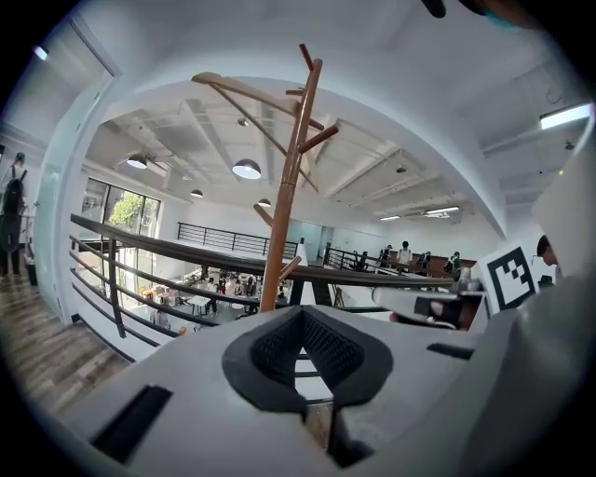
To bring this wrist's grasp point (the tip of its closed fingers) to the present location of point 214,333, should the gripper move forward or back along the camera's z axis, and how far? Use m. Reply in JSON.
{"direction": "back", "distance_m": 0.046}

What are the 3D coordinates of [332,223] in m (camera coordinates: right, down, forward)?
(1.484, -0.618, 6.001)

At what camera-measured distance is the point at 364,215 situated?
6227mm

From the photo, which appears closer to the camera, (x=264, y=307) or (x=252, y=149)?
(x=264, y=307)

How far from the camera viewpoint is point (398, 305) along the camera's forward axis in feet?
0.452

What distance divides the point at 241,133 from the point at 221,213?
365.4 centimetres

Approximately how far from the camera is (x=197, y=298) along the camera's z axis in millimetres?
4319

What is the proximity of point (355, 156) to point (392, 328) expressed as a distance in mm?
4322

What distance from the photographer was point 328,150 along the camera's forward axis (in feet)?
11.252

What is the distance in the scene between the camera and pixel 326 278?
0.707m

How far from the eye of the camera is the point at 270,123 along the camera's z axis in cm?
255.7

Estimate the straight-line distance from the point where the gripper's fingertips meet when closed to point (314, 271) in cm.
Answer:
61.3

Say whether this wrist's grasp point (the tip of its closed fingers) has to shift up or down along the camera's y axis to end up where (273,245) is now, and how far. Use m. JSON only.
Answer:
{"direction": "up", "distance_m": 0.038}

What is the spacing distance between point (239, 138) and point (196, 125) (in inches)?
45.01

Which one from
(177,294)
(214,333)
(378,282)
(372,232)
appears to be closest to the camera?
(214,333)

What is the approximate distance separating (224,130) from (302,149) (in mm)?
3998

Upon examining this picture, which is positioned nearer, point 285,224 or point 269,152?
point 285,224

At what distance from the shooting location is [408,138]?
0.907 meters

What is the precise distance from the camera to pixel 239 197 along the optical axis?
5.519m

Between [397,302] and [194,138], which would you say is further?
[194,138]

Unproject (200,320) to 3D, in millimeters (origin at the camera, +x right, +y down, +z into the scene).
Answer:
(-589, 498, 675)

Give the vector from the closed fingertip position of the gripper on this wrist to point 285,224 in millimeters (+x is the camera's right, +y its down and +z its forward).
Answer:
(-34, -77, 162)

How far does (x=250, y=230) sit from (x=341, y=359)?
611.2 centimetres

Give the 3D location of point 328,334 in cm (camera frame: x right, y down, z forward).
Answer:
(1.8, 6.1, 7.6)

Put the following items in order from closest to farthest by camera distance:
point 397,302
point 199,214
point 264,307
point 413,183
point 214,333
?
point 214,333
point 397,302
point 264,307
point 413,183
point 199,214

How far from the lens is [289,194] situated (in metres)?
0.268

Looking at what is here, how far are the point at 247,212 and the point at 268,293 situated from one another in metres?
6.012
